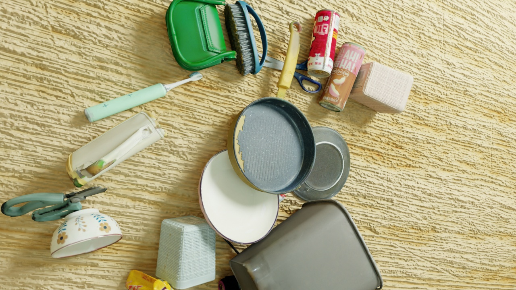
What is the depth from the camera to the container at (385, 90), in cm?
84.5
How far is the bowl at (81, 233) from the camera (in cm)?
64.1
